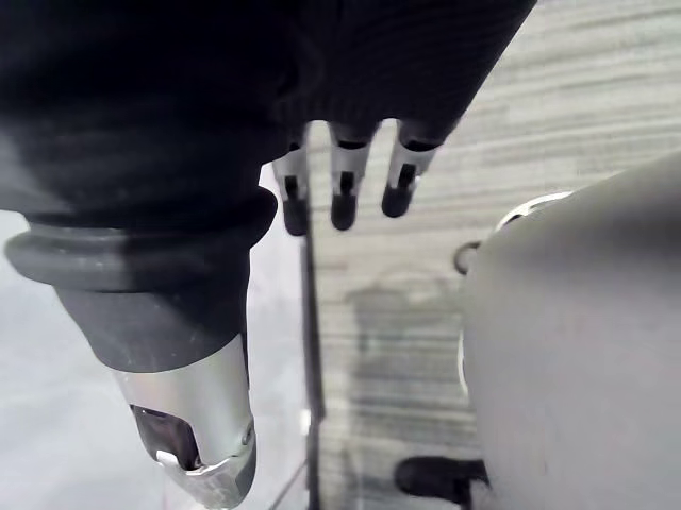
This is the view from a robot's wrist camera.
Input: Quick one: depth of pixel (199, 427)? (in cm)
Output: Around 7.3 centimetres.
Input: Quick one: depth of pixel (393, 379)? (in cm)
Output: Around 59.1 centimetres.
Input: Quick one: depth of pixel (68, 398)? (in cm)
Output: Around 23.2 centimetres.
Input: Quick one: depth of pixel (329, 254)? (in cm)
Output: Around 64.0 centimetres.
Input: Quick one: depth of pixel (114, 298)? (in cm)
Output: Around 5.6 centimetres.
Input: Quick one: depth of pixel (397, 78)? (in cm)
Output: Around 7.3 centimetres.
